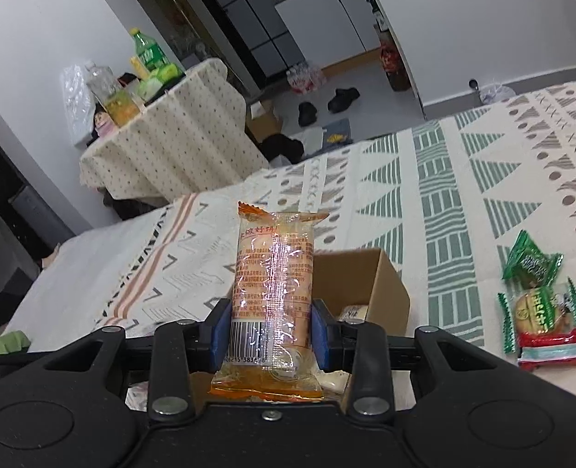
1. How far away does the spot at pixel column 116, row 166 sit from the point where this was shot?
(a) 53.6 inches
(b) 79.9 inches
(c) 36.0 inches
(c)
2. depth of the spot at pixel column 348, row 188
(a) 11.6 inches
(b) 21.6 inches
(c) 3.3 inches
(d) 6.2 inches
(b)
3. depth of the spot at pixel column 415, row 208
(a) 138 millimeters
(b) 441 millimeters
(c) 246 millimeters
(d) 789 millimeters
(b)
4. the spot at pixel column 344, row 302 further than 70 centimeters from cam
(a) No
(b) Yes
(a)
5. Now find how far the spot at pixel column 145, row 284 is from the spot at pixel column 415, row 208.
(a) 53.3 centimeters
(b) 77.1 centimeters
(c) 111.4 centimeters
(a)
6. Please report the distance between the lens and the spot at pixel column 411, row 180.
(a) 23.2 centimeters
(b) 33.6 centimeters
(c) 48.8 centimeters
(c)
